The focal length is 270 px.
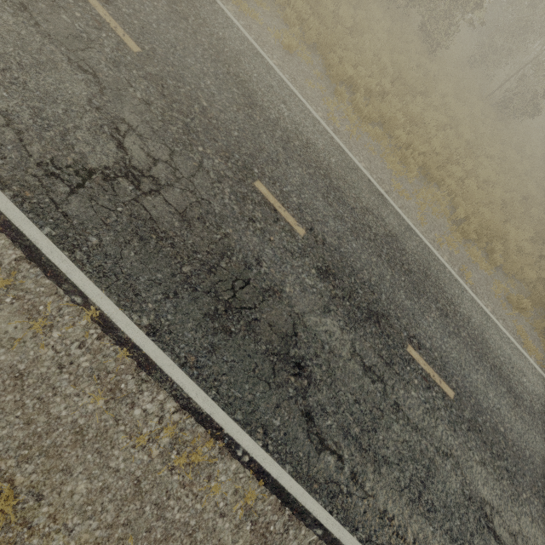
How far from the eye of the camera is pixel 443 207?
31.7 ft

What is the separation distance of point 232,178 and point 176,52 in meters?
3.24

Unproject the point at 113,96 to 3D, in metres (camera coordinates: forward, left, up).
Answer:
(4.93, 2.87, 3.18)

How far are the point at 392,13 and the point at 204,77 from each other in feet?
43.9

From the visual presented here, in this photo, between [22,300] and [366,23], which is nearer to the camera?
[22,300]

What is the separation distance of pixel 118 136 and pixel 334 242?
183 inches

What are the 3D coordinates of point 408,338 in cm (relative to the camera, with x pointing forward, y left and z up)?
(627, -313, -152)

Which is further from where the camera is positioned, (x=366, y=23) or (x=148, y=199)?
(x=366, y=23)

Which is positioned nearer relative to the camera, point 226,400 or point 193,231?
point 226,400

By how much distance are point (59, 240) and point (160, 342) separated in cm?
204

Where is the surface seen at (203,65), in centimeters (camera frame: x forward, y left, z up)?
(625, 157, 476)

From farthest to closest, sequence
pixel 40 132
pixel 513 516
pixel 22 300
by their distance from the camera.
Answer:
pixel 513 516
pixel 40 132
pixel 22 300

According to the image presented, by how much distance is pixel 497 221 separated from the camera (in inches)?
408

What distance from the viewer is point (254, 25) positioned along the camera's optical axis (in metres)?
8.19

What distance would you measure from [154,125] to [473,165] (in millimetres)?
13124

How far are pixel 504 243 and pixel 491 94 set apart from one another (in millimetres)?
11900

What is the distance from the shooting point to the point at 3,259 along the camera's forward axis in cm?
364

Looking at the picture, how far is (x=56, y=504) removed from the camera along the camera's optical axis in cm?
314

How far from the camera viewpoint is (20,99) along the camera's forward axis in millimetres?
4227

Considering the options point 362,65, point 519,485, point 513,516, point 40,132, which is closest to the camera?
point 40,132

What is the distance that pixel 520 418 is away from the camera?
7.21 metres

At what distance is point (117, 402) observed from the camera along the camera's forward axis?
3.70 m

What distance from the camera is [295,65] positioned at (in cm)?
849
